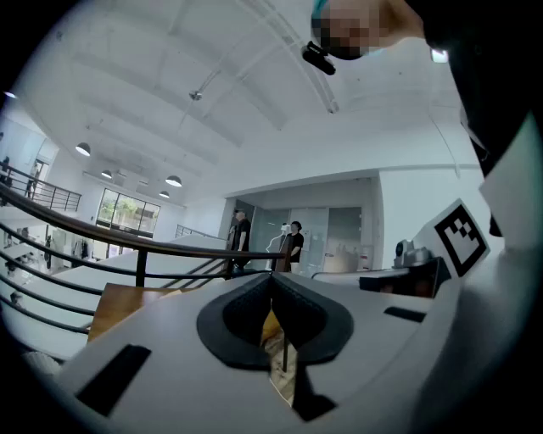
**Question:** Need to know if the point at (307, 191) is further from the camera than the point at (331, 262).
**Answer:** yes

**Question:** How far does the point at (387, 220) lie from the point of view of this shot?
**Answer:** 3.7 feet

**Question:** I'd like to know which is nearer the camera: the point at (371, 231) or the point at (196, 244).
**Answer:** the point at (196, 244)

